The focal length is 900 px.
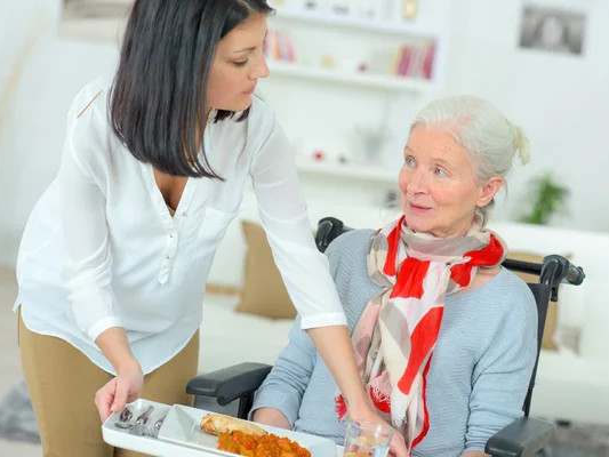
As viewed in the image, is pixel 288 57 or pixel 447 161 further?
pixel 288 57

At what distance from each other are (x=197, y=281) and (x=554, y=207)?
4.06 m

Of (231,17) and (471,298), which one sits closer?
(231,17)

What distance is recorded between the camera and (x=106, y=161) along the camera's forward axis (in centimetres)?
148

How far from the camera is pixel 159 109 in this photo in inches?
55.0

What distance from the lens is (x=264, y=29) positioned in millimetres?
1436

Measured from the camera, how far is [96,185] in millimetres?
1491

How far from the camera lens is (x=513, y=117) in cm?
566

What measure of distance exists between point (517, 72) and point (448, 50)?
45 cm

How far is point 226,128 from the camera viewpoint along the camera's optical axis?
158 centimetres

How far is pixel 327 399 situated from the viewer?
1862mm

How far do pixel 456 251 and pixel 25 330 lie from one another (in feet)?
2.82

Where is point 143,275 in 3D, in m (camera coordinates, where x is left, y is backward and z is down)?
(0.29, -1.62, 0.08)

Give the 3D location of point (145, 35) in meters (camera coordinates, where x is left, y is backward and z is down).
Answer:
(0.25, -1.39, -0.30)

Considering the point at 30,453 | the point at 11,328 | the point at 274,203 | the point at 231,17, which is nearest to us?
the point at 231,17

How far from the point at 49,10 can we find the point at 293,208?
473 cm

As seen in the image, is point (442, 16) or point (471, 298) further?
point (442, 16)

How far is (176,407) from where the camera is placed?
1.44 m

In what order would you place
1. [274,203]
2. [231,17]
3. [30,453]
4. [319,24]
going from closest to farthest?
1. [231,17]
2. [274,203]
3. [30,453]
4. [319,24]

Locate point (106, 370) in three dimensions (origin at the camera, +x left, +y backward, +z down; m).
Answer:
(0.36, -1.64, 0.26)

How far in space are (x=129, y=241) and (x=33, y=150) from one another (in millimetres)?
4593

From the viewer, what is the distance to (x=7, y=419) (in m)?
3.17

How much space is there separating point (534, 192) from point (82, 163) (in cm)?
434
